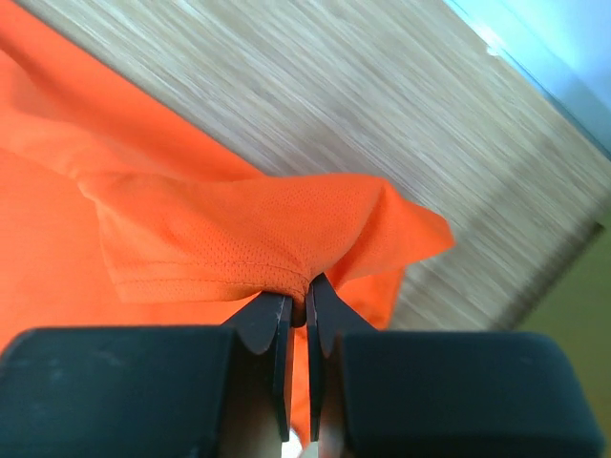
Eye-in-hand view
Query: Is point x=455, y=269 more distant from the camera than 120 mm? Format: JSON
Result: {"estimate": true}
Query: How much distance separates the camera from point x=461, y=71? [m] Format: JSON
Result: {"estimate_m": 0.247}
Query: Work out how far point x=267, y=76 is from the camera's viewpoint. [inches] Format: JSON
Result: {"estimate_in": 9.1}
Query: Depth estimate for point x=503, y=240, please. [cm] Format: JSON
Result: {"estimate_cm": 26.7}
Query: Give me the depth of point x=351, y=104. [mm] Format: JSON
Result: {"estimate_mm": 239}
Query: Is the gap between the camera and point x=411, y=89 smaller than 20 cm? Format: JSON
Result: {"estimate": false}
